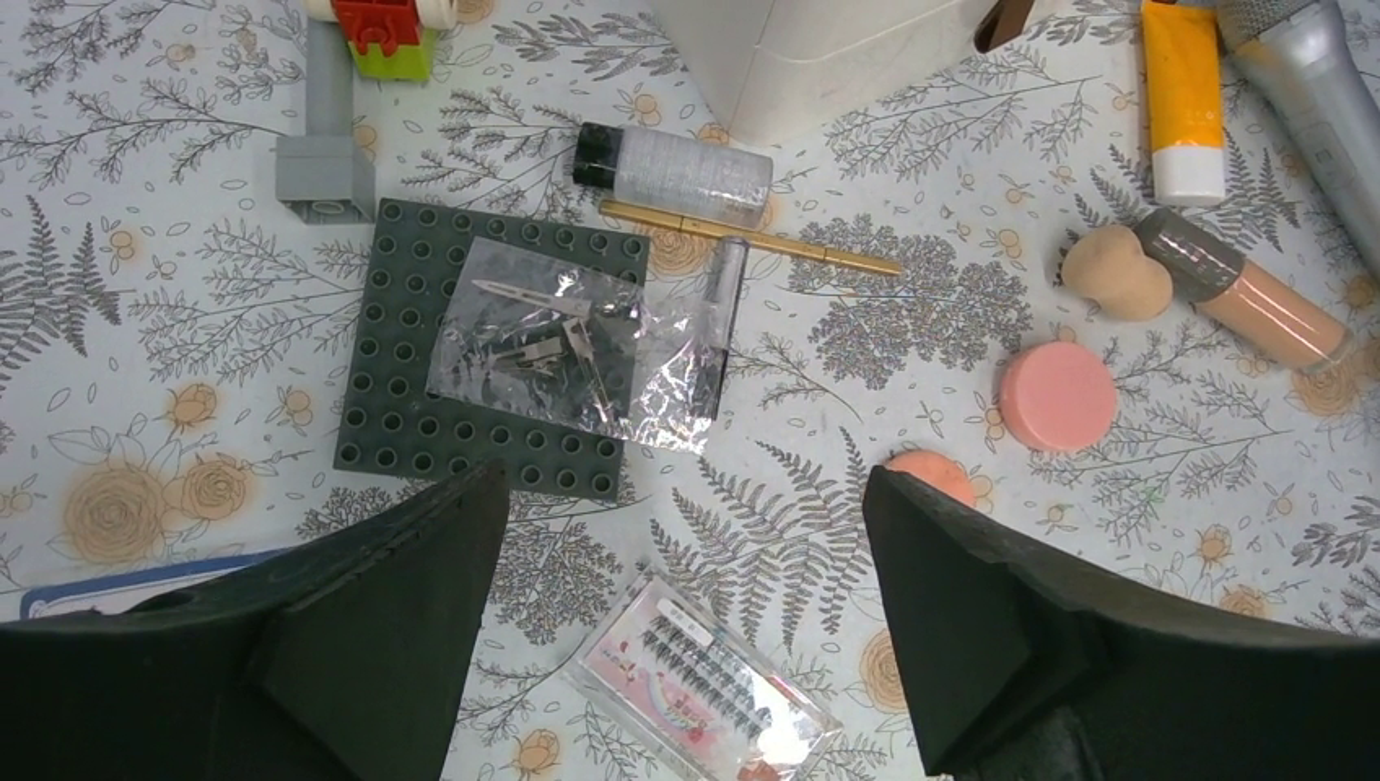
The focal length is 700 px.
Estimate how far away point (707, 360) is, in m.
0.325
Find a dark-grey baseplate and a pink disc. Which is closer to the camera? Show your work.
Dark-grey baseplate: pixel (414, 435), depth ≈ 31.1 cm
Pink disc: pixel (1056, 402), depth ≈ 34.5 cm
Comparison: 31.1 < 34.5
Closer to the camera: dark-grey baseplate
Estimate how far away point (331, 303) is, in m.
0.326
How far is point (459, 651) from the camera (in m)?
0.123
